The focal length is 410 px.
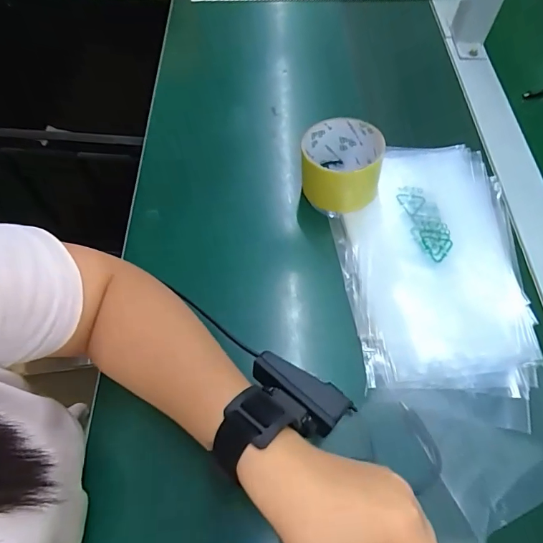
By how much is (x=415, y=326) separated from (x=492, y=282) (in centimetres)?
8.7

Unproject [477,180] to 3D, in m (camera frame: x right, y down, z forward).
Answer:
(0.224, -0.098, 0.446)

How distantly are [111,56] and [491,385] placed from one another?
1059 mm

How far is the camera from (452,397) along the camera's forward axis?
1.125 ft

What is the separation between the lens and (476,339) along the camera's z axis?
0.359m

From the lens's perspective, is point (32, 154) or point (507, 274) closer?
point (507, 274)

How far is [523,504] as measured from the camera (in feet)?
0.996

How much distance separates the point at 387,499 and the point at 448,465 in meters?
0.130

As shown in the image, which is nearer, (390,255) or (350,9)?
(390,255)

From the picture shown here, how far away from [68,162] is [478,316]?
0.652 m

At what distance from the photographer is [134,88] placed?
1.009 m

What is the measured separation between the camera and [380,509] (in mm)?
211

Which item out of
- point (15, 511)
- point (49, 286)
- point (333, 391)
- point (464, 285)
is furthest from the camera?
point (464, 285)

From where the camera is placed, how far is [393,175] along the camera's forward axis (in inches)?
17.83

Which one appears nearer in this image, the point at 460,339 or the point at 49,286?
the point at 49,286

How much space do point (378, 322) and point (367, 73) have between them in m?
0.569

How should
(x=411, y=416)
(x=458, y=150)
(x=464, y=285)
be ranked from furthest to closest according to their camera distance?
1. (x=458, y=150)
2. (x=464, y=285)
3. (x=411, y=416)

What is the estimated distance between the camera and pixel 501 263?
39.4cm

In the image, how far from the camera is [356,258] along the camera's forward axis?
1.311 ft

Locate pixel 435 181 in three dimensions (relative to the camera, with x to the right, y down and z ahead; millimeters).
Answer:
(179, -98, 446)

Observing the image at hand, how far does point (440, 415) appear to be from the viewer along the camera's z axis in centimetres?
33.6

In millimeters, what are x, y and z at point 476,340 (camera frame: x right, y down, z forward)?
(180, 61, 359)

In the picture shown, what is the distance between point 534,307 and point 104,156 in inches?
24.71
